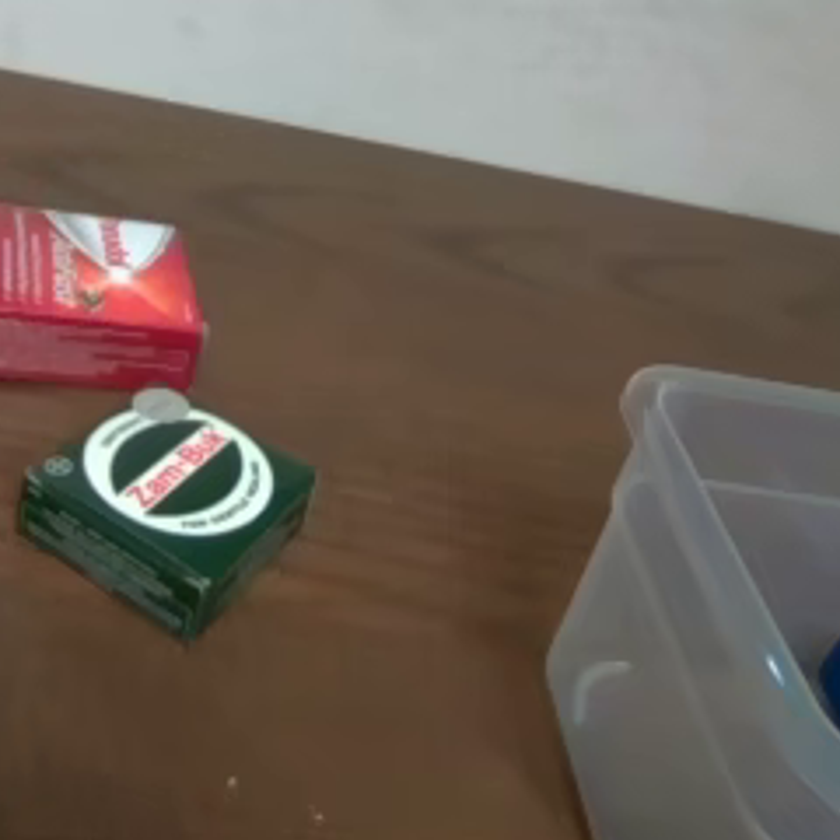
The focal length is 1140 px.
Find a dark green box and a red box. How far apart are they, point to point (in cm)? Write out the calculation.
Dark green box: pixel (166, 505), depth ≈ 31.9 cm
Red box: pixel (64, 288), depth ≈ 38.5 cm
Gap across the image ≈ 7.4 cm
Depth gap = 38.5 − 31.9 = 6.6 cm
Distance = √(gap across the image² + depth gap²) = √(7.4² + 6.6²) = 9.9 cm
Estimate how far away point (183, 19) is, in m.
0.587
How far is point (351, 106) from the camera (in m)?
0.617
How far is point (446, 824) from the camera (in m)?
0.285
